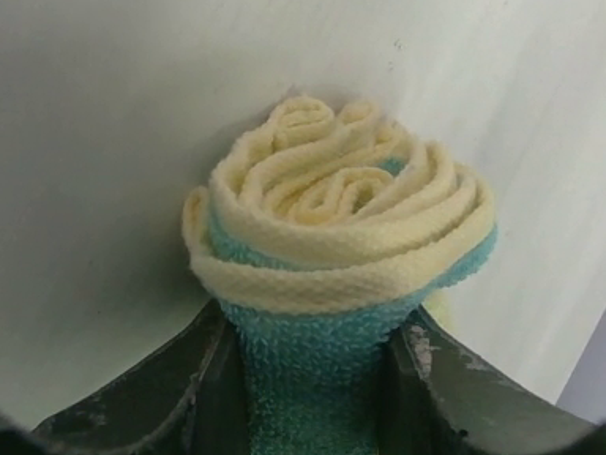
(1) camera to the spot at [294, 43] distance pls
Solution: 132 mm.
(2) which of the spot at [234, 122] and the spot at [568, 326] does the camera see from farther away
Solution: The spot at [568, 326].
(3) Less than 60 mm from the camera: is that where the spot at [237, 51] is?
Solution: No.
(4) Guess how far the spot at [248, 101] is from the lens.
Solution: 129 mm.
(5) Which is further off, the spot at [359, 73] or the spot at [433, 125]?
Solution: The spot at [433, 125].
